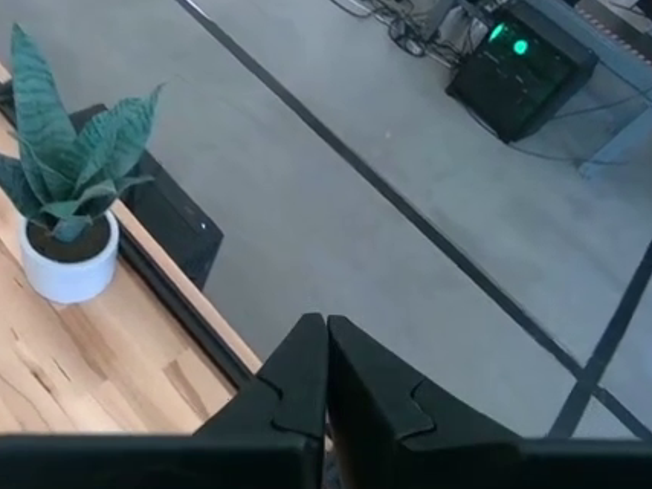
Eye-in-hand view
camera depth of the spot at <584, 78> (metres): 2.49
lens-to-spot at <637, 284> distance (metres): 2.51
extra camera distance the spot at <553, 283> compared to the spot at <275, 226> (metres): 0.43
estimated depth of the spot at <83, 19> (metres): 2.07
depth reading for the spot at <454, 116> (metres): 2.74
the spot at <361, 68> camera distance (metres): 2.68
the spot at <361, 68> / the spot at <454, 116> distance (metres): 0.56
